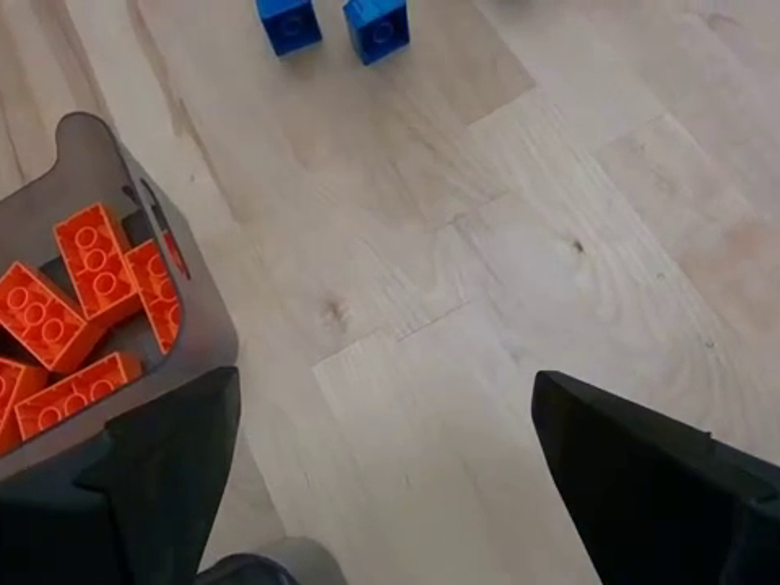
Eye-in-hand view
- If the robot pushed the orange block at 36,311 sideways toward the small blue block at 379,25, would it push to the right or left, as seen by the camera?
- right
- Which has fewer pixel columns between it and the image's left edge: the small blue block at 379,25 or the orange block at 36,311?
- the orange block
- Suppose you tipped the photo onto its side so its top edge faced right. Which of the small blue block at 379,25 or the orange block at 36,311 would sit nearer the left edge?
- the orange block
